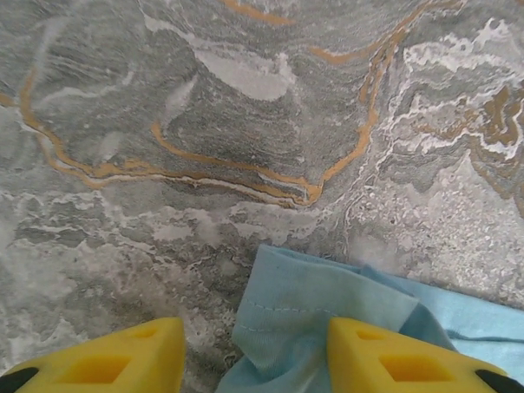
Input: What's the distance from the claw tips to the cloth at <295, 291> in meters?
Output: 0.017 m
